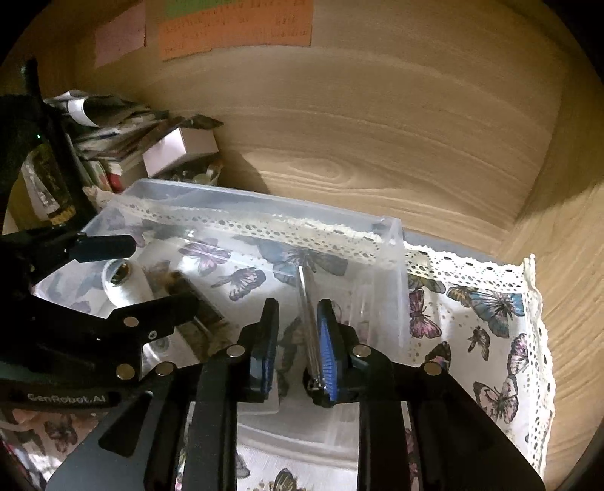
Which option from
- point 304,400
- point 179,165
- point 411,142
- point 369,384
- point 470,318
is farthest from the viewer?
point 179,165

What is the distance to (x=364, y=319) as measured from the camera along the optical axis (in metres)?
0.18

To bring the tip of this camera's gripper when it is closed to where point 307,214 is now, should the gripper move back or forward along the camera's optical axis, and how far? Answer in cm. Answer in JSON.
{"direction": "forward", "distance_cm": 5.2}

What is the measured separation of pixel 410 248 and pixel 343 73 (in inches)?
7.89

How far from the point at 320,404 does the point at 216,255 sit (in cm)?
16.8

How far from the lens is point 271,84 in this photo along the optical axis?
209mm

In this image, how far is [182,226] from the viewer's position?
0.805 feet

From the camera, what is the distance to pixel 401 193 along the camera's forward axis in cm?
26.1

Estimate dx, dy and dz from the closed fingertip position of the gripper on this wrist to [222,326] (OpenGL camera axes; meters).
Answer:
(-0.059, -0.024, -0.041)

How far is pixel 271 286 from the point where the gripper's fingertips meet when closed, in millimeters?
79

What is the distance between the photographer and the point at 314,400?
0.14 metres

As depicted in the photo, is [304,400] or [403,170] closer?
[304,400]

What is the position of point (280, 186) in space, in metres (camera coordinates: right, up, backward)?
(-0.021, 0.085, -0.301)

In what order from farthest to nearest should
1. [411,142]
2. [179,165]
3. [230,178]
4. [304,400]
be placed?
[230,178], [179,165], [411,142], [304,400]

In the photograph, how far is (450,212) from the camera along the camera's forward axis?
9.98 inches

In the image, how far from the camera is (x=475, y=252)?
22.4 centimetres

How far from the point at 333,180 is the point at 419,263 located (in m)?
0.14

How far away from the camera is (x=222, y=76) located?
209 millimetres

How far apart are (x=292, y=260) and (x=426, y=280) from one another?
14.0 cm

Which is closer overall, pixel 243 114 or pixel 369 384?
pixel 369 384

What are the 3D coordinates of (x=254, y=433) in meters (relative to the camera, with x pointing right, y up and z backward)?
(-0.028, -0.119, -0.116)

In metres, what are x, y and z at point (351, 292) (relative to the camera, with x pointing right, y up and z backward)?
(0.050, -0.038, -0.204)

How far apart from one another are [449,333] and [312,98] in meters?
0.27

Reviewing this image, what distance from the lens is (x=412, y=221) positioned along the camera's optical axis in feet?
0.92

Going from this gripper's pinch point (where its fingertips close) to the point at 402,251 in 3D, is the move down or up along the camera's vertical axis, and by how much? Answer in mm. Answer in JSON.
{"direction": "up", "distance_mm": 36}

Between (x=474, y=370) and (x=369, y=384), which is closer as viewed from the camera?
(x=369, y=384)

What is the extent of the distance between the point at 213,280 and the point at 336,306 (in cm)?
11.3
